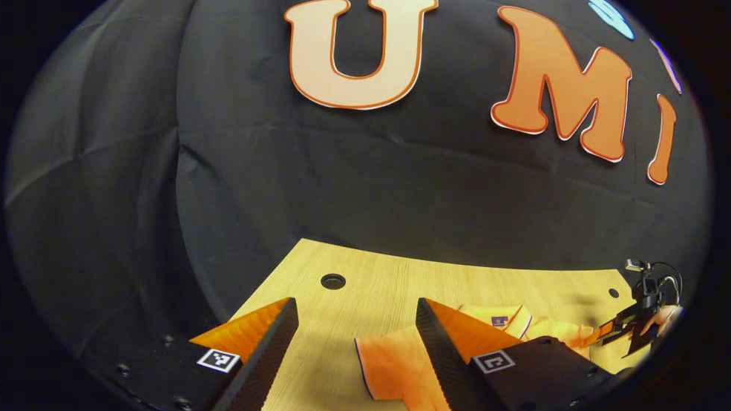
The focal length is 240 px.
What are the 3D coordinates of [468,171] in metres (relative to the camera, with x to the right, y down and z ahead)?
(0.199, -0.073, 0.423)

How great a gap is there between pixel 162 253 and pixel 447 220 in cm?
71.0

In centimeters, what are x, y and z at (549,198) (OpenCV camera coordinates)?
(37.8, -1.5, 38.0)

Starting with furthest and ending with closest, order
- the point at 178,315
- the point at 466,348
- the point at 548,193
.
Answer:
the point at 178,315 > the point at 548,193 > the point at 466,348

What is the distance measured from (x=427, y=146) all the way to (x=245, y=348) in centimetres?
43.0

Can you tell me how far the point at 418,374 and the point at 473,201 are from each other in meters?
0.381

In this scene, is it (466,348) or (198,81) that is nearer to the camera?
(466,348)

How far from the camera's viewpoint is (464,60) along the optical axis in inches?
12.49

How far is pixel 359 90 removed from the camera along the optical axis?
0.394 metres

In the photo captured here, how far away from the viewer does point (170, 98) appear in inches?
14.52

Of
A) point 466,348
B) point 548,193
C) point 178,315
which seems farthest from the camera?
point 178,315

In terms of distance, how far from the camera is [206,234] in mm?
523

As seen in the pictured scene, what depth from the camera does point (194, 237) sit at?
512mm

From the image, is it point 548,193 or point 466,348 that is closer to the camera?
point 466,348

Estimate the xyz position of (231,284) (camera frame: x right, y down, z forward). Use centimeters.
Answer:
(-39.4, 26.7, 58.4)

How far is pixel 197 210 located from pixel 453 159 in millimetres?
612

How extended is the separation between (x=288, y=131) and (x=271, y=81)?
0.139 metres

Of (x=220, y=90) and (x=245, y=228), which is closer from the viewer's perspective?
(x=220, y=90)

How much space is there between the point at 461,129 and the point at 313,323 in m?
0.485

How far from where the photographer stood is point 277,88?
42.9cm

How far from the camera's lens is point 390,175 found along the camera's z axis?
46.8 centimetres

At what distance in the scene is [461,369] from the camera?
0.229ft

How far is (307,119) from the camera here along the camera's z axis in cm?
45.1
